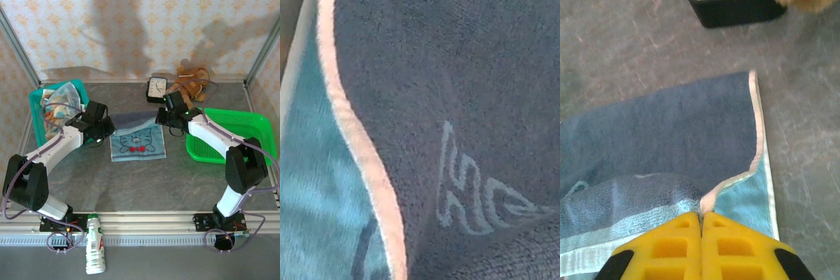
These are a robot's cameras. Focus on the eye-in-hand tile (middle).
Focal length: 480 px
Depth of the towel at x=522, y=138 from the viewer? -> 24.1 centimeters.
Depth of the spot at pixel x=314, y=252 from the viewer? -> 19.6 centimeters.
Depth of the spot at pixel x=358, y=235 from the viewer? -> 20.5 centimeters.
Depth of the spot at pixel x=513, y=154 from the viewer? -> 23.6 centimeters.
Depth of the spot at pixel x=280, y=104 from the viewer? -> 19.2 centimeters.
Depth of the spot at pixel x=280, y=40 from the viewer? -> 19.3 centimeters.
